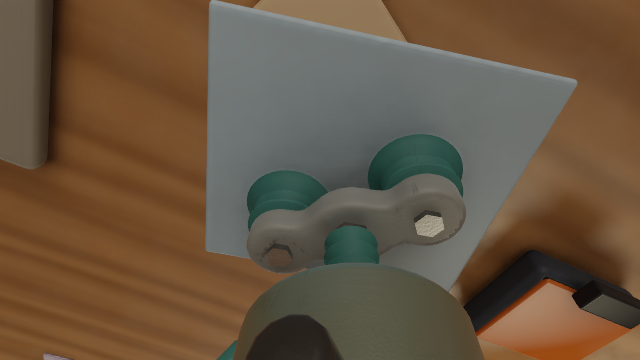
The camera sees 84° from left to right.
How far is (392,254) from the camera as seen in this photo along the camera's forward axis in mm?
148

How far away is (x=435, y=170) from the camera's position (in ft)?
0.354

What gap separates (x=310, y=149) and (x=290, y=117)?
0.013 meters

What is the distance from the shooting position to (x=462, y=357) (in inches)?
2.24

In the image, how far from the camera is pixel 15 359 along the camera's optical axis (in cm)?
46.6

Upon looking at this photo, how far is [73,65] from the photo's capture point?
0.242 metres

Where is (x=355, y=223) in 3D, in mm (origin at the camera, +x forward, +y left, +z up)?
(108, -11, -13)

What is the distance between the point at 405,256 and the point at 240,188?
2.87 inches

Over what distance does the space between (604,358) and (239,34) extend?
1.675 feet

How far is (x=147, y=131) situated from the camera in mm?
267

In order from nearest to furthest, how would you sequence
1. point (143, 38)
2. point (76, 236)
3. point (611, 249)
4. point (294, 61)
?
point (294, 61) → point (143, 38) → point (611, 249) → point (76, 236)

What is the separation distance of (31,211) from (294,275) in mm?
356

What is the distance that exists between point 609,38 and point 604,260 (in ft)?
0.661

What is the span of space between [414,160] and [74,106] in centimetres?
25.9

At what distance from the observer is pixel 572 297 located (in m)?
0.289

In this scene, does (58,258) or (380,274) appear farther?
(58,258)

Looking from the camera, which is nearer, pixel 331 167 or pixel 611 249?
pixel 331 167

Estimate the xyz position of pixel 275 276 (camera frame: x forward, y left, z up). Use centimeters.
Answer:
(35.0, 4.4, -9.5)

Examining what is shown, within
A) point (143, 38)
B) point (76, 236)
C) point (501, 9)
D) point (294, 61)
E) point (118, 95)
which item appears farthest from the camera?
point (76, 236)

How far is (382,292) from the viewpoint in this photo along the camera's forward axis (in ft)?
0.202

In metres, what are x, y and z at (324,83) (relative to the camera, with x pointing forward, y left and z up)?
(0.109, -0.001, 0.030)

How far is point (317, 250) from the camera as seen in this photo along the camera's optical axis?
0.377 feet

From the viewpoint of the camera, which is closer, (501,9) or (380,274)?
(380,274)
